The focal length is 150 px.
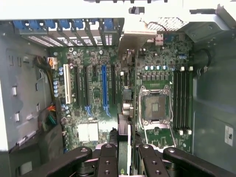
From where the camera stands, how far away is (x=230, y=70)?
226 millimetres

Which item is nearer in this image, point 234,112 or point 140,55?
point 234,112

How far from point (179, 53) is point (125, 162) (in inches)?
11.35

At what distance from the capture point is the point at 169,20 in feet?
0.758

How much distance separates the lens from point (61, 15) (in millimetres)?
170

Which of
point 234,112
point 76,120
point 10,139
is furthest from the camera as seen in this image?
point 76,120

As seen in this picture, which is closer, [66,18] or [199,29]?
[66,18]

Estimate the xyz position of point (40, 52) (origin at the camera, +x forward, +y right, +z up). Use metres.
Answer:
(0.286, -0.154, 0.075)

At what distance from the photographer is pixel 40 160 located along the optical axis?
0.732 feet

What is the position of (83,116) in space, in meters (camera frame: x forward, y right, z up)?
(0.335, -0.080, -0.059)

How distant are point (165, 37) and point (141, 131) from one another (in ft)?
0.724

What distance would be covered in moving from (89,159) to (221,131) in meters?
0.259

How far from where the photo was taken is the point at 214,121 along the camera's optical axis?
10.71 inches

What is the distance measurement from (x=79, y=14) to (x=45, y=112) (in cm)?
19.2

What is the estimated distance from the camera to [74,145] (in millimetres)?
341

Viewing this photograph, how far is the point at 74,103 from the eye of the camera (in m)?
0.331

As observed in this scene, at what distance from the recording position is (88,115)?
1.098 ft

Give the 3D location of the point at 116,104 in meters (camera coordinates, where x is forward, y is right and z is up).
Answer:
(0.335, -0.002, -0.032)

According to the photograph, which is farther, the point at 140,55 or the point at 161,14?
the point at 140,55

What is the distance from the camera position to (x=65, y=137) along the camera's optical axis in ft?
1.111

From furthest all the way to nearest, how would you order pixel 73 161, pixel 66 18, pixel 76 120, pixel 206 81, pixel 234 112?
1. pixel 76 120
2. pixel 206 81
3. pixel 234 112
4. pixel 66 18
5. pixel 73 161

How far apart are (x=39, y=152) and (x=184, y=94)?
1.028 feet

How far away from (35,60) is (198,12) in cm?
27.2
